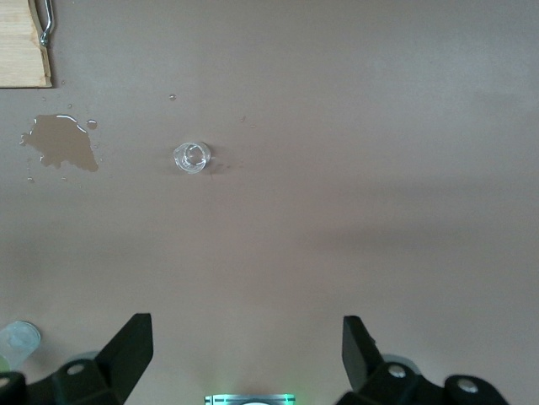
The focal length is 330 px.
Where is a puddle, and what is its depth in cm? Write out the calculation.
Position in the image: (56, 135)
Edge pixels: (22, 137), (90, 144)
Apparent span = √((90 − 22)² + (144 − 137)²) = 68 px
Real span ≈ 11.7 cm
Depth = focal length × real span / apparent span = 330 × 11.7 / 68 = 56.8 cm
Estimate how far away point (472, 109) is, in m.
0.565
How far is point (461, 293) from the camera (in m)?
0.659
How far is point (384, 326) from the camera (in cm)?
67.4
